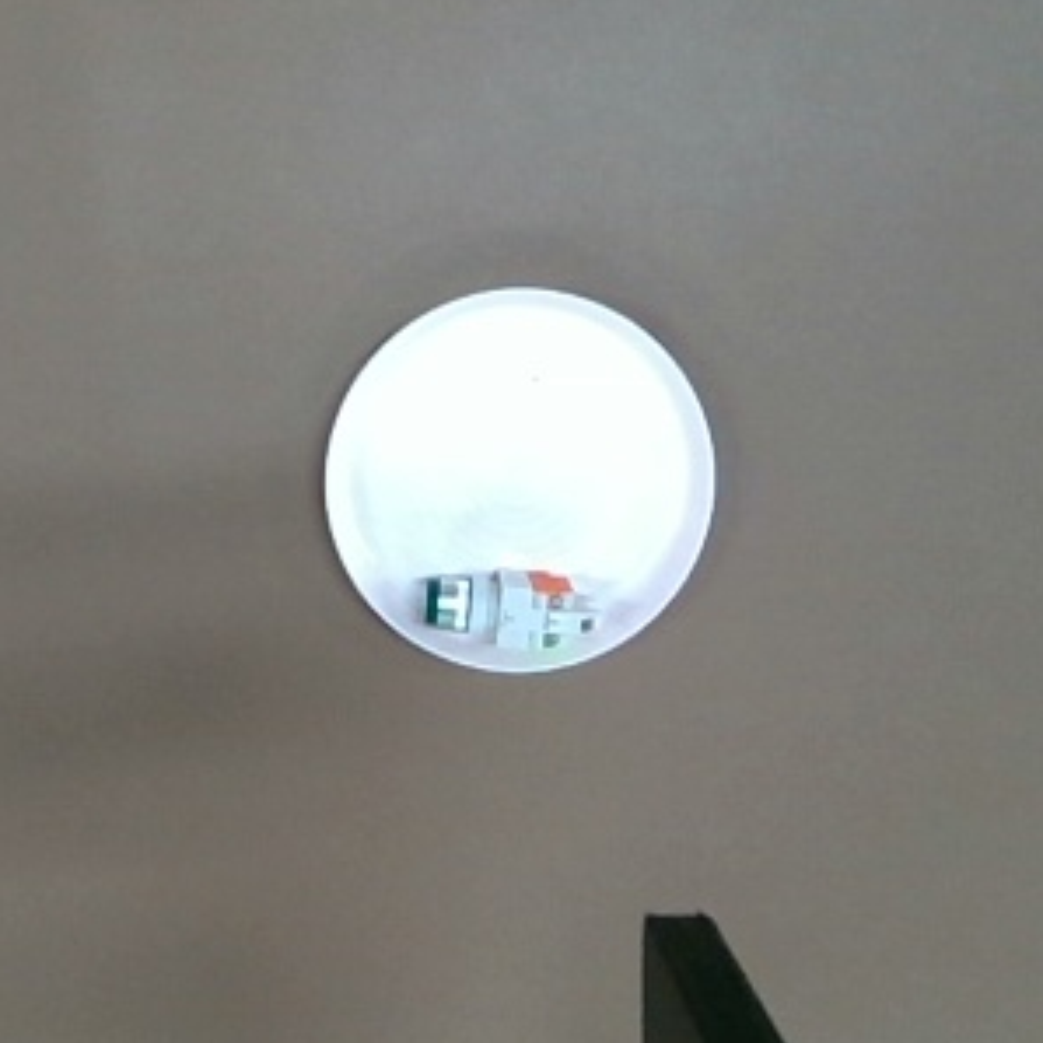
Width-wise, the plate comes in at 185 millimeters.
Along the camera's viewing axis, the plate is 657 millimeters out.
